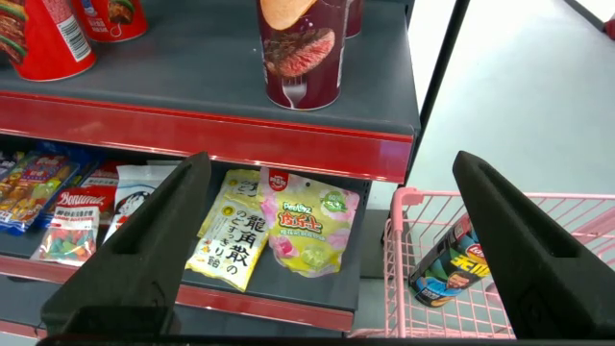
- Which one is more in the foreground, pixel column 275, row 113 or pixel column 597, row 312?
A) pixel column 597, row 312
B) pixel column 275, row 113
- A) pixel column 597, row 312
- Would you say pixel column 25, row 86 is behind pixel column 23, row 315, depth-wise, from the camera's view?
A) No
B) Yes
- A) No
- What depth does the camera see pixel column 286, row 245 at?
A) 2.100 m
B) 0.295 m
C) 1.092 m
D) 0.568 m
- D) 0.568 m
- Camera distance of pixel column 557, row 129?
A) 6.092 m
B) 3.356 m
C) 1.849 m
- C) 1.849 m
- How far from the camera would you say pixel column 36, row 267 is?
A) 0.628 m
B) 0.318 m
- A) 0.628 m
- Estimate the true distance between pixel column 557, row 129 and pixel column 286, row 245.
A) 4.403 m
B) 0.926 m
C) 2.019 m
D) 0.425 m
- C) 2.019 m
